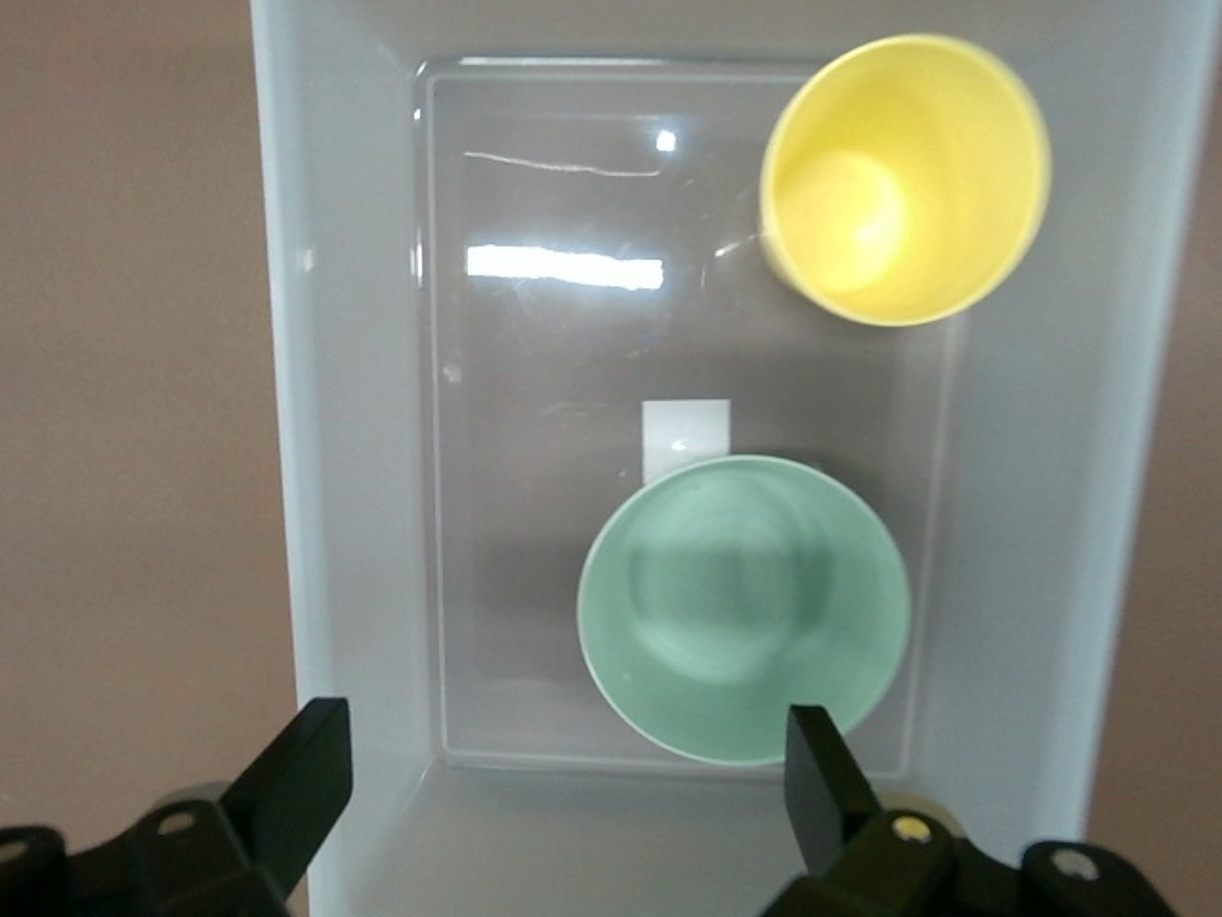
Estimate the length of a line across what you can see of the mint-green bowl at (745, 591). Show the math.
Real span ~ 12.1 cm
Opposite edges: (593, 675), (892, 543)
Span in pixels = sqrt((892 - 593)**2 + (675 - 543)**2) = 327 px
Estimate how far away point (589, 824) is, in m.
0.309
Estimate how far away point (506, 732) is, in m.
0.337
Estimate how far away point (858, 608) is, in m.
0.294
